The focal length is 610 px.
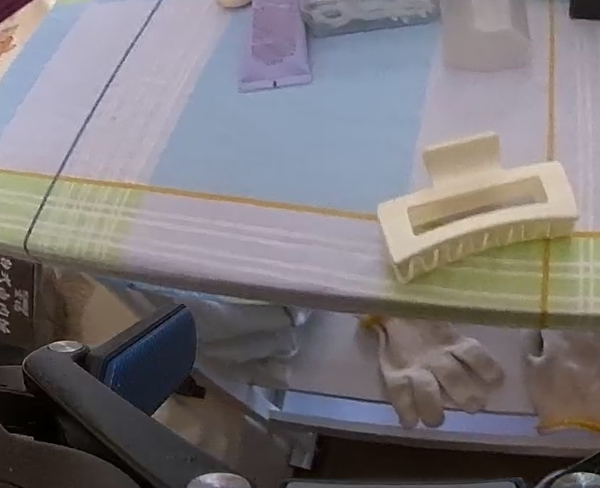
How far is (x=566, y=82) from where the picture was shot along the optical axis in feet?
1.039

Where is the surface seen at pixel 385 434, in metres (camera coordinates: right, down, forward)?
(0.096, 0.229, 0.718)

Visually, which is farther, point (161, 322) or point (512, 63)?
point (512, 63)

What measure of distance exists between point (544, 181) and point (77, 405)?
0.230 meters

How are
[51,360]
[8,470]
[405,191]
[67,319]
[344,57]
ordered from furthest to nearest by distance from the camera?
1. [67,319]
2. [344,57]
3. [405,191]
4. [51,360]
5. [8,470]

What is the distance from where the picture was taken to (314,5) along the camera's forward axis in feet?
1.192

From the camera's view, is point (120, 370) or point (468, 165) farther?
point (468, 165)

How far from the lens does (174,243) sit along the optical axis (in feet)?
1.067

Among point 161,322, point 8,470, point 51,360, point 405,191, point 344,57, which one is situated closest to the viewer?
point 8,470

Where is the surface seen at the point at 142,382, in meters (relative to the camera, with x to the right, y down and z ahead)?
(-0.029, 0.026, 0.111)

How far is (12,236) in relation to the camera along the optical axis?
35.8 cm

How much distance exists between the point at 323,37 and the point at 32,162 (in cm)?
21.0

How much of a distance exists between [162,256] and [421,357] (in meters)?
0.406

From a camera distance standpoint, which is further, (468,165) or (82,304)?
(82,304)

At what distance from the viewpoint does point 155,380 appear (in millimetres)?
116

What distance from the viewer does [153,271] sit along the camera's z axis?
0.323m

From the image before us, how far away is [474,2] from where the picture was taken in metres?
0.330

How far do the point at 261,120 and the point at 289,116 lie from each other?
1.7cm

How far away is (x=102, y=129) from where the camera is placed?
0.386 metres

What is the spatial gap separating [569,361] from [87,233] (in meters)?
0.480

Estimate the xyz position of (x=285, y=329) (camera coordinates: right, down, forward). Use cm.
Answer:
(-1.6, 9.1, 66.5)

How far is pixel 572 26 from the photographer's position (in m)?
0.336

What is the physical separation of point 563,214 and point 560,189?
0.040 feet
